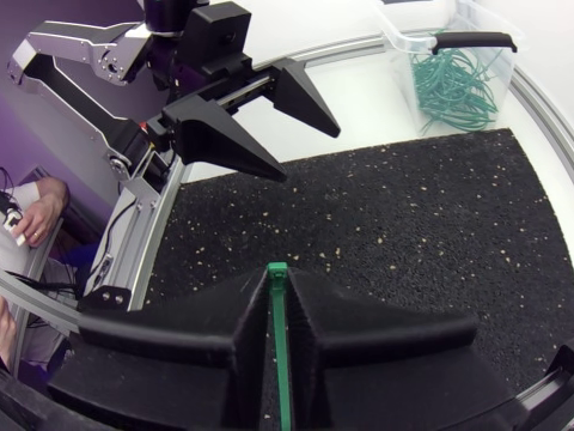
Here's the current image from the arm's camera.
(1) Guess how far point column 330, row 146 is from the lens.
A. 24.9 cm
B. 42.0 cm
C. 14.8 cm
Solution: B
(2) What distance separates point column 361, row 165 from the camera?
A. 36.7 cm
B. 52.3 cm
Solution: A
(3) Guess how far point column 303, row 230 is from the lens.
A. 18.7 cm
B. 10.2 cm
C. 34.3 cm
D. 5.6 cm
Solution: C
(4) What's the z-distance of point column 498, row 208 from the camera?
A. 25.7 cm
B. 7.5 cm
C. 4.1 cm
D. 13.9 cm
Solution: A
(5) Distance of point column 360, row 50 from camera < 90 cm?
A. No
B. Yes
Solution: B
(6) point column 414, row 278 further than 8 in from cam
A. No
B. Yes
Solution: B
